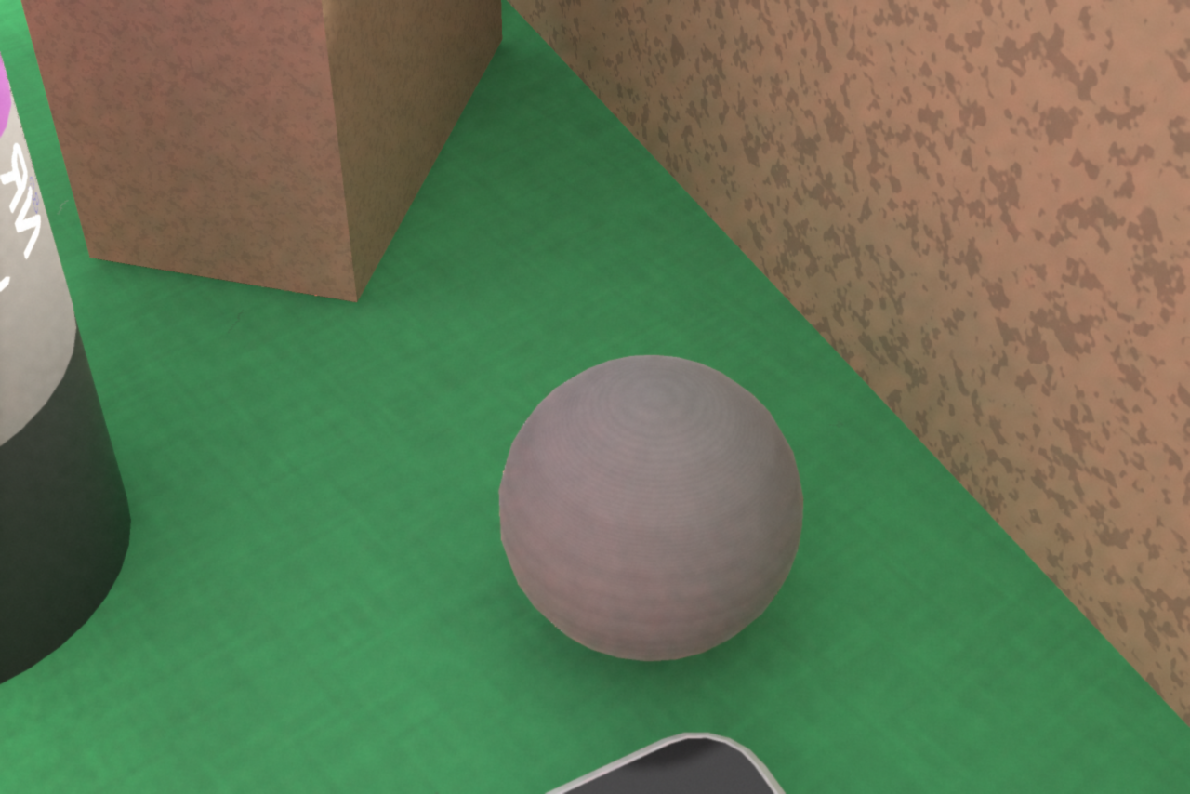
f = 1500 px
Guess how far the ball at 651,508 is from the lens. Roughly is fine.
I'd say 191 millimeters.
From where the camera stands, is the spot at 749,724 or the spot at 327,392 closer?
The spot at 749,724 is in front.
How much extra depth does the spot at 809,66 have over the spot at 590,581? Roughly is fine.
The gap is 55 millimeters.
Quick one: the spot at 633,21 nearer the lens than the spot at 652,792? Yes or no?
no
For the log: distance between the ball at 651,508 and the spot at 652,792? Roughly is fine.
It comes to 37 millimeters.
